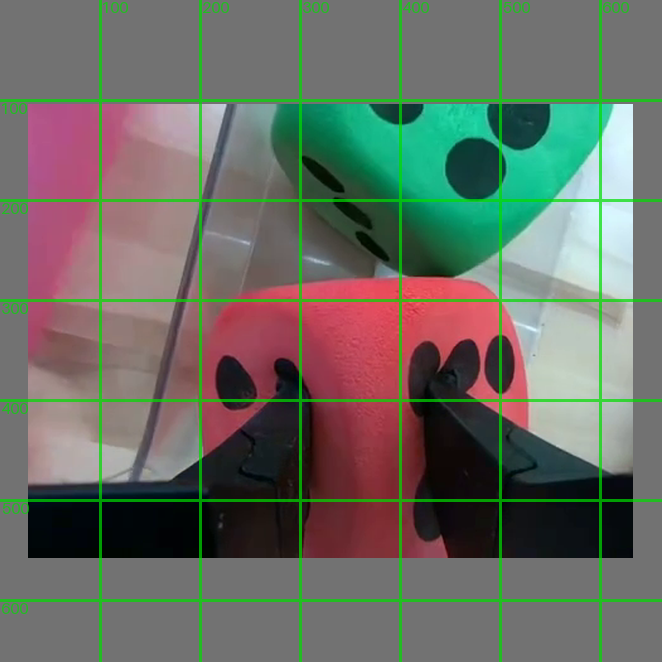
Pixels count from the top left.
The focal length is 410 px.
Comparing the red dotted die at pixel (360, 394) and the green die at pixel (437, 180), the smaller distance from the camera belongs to the red dotted die.
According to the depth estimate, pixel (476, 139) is 107mm from the camera.
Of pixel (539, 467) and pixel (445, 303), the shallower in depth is pixel (539, 467).
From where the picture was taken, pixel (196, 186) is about 176mm away.
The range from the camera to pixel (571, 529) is 47mm.
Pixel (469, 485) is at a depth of 73mm.
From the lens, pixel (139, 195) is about 173mm away.
